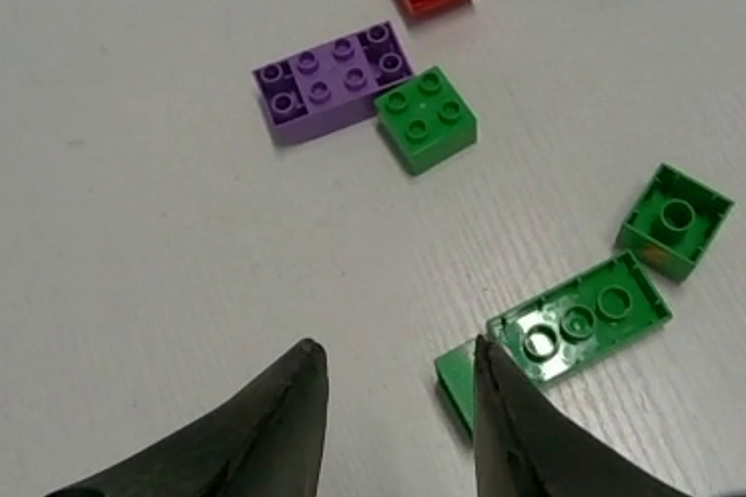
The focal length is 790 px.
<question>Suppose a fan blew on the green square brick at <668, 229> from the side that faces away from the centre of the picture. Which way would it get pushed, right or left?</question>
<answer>Left</answer>
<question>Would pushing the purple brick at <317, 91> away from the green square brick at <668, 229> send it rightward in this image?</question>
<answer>No</answer>
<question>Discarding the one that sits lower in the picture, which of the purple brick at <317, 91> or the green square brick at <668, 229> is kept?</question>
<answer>The purple brick</answer>
